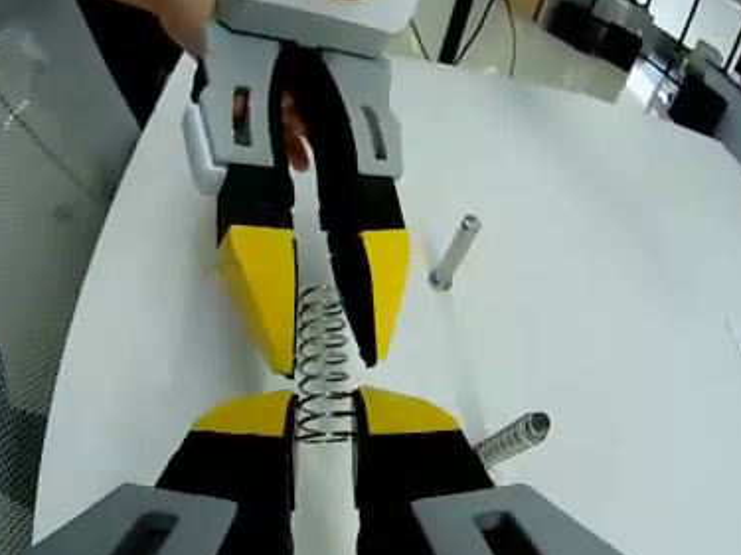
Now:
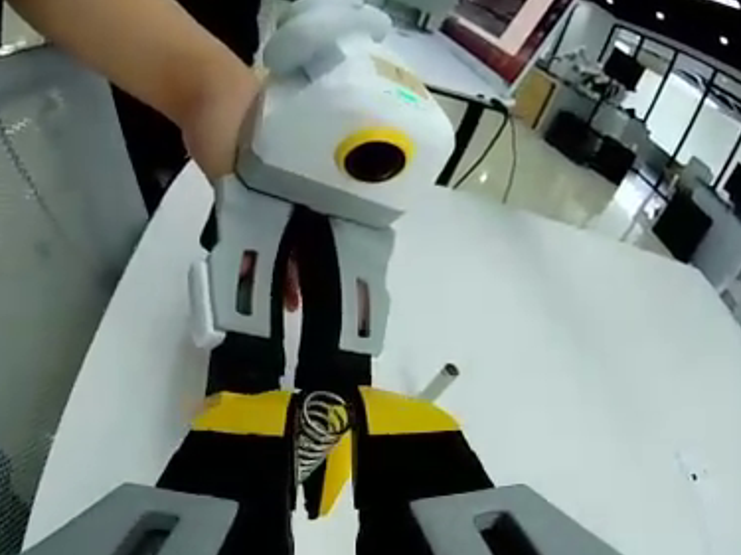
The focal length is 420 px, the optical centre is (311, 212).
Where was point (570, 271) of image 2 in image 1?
[587, 137]
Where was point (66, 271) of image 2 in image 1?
[63, 190]
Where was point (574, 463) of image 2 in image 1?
[618, 326]
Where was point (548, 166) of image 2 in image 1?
[554, 55]
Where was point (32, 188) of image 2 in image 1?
[17, 114]
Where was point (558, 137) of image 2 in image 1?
[561, 27]
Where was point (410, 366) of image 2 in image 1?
[429, 228]
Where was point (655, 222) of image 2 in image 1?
[669, 106]
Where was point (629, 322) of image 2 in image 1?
[655, 187]
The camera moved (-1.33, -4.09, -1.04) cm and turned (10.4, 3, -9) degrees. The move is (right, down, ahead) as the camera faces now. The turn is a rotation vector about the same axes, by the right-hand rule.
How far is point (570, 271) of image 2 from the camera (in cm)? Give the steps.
Same point in image 1: (587, 137)
Lens distortion: too large to triangulate
Estimated depth ≈ 52.3 cm
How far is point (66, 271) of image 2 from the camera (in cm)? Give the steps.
Same point in image 1: (63, 190)
Lens distortion: too large to triangulate
Estimated depth ≈ 26.8 cm
